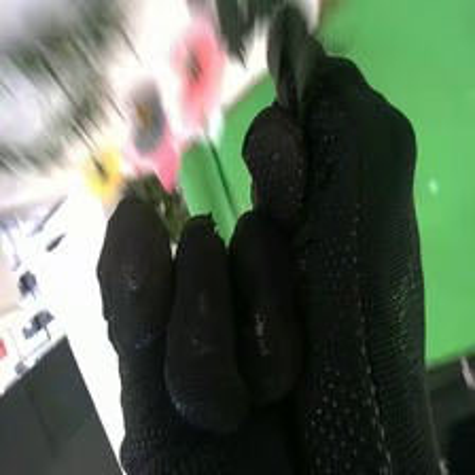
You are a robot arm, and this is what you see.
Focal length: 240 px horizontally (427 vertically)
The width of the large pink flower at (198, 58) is 38 millimeters.
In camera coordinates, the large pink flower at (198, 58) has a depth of 199 millimeters.
